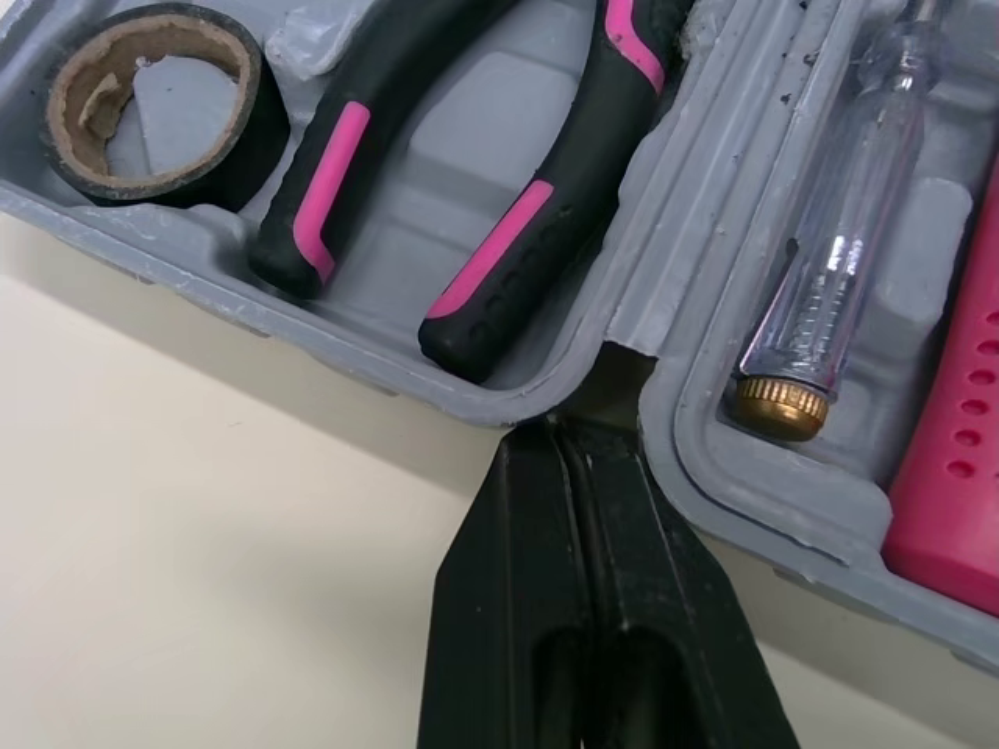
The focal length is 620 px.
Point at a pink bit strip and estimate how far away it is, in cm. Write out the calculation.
Pixel: (328, 180)
Opposite edges: (310, 262), (348, 103)
Span in the image = √((348 − 310)² + (262 − 103)²) = 163 px
True span ≈ 2.7 cm
Distance from the camera = focal length × true span / span in the image = 620 × 2.7 / 163 = 10.3 cm
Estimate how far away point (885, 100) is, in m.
0.096
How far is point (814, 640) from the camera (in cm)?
9.1
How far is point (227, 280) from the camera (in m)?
0.092
